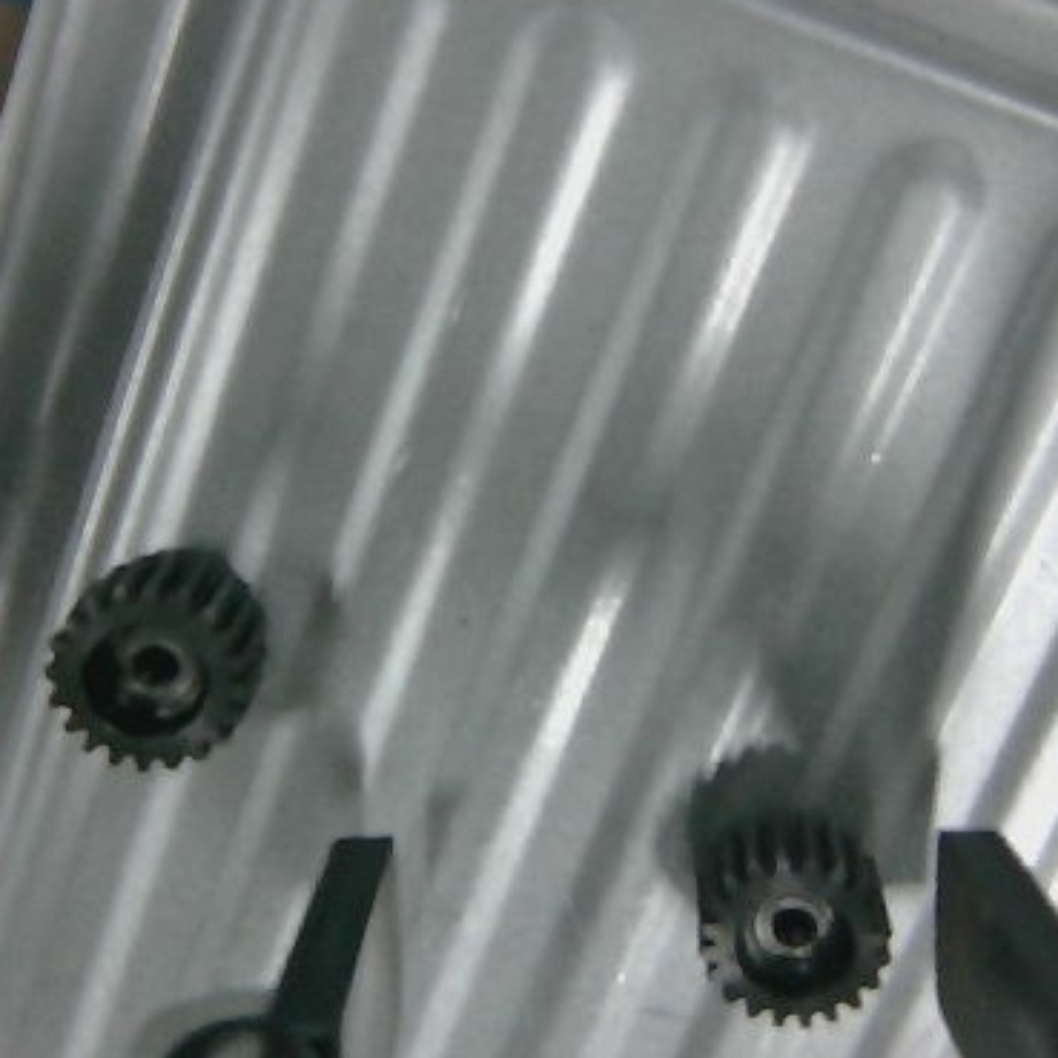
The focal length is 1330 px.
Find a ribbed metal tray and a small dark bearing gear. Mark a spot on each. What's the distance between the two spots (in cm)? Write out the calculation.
Ribbed metal tray: pixel (726, 259), depth ~ 14.4 cm
Small dark bearing gear: pixel (161, 646), depth ~ 14.3 cm
Offset across the image ~ 7.4 cm
Depth offset = 14.4 - 14.3 = 0.1 cm
Distance = sqrt(offset across the image**2 + depth offset**2) = sqrt(7.4**2 + 0.1**2) = 7.4 cm
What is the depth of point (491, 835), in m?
0.158
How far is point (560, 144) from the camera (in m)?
0.141
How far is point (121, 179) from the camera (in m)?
0.141
